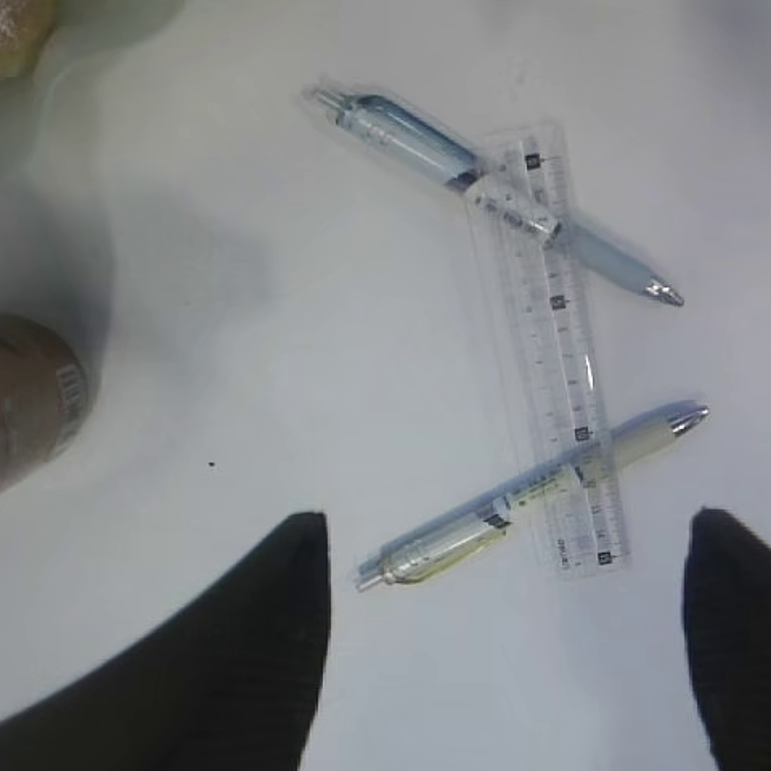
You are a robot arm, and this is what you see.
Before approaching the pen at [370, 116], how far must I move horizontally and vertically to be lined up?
left: 4.6 cm / up: 5.3 cm
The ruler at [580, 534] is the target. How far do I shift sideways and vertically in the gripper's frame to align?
right: 3.0 cm / down: 10.0 cm
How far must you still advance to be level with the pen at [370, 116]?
18.1 cm
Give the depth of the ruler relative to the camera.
30.6 cm
